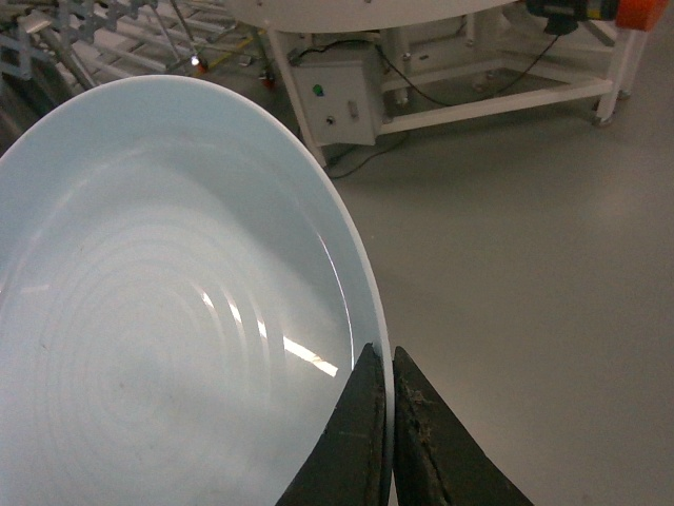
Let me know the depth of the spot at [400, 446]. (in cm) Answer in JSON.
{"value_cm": 8.2}

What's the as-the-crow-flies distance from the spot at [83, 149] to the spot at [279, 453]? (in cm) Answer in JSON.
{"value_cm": 12.0}

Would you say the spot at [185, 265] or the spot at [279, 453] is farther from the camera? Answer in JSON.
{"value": "spot at [185, 265]"}

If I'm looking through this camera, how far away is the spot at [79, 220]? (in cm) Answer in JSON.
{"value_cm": 15.0}

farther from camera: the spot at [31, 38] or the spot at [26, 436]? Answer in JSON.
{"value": "spot at [31, 38]"}

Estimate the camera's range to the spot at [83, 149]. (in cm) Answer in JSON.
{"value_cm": 14.4}

